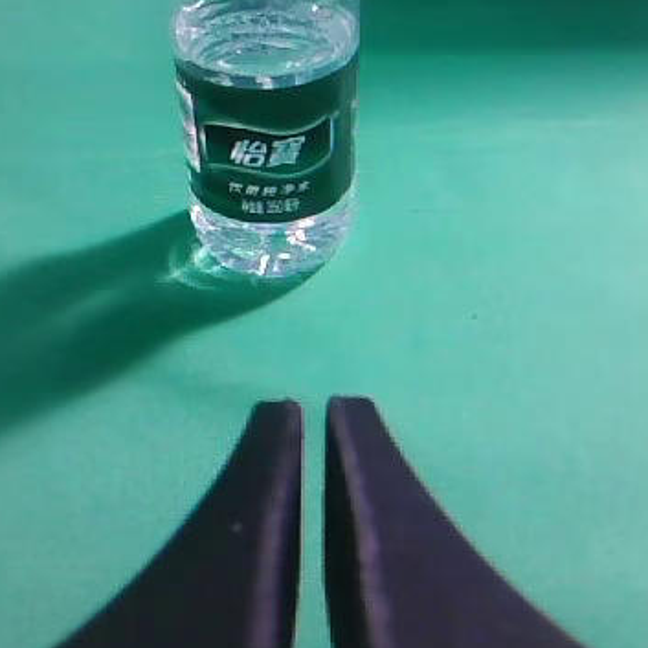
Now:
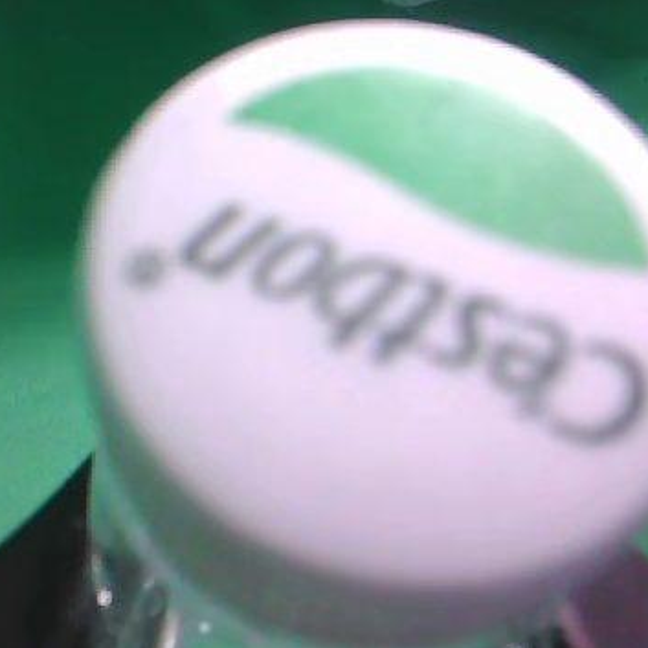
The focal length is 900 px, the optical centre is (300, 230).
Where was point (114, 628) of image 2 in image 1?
on the gripper
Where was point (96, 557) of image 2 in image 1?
on the gripper
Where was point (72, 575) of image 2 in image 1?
on the gripper
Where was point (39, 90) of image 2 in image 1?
out of view
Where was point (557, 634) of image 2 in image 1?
on the gripper
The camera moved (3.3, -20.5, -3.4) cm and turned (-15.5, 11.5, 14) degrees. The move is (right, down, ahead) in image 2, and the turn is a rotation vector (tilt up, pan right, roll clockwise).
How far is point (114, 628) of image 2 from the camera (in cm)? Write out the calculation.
In image 1: it moves with the camera, so can't triangulate
Depth by eye ≈ 6.8 cm
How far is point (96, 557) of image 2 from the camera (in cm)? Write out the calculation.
In image 1: it moves with the camera, so can't triangulate
Depth by eye ≈ 7.9 cm
